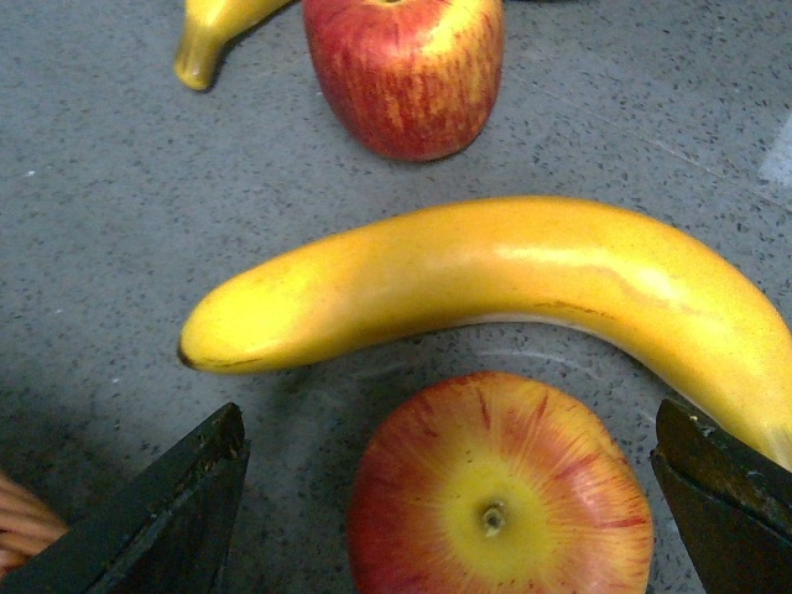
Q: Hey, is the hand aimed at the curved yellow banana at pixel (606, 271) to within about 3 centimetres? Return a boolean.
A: False
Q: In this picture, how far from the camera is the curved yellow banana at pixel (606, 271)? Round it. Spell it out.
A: Fourteen centimetres
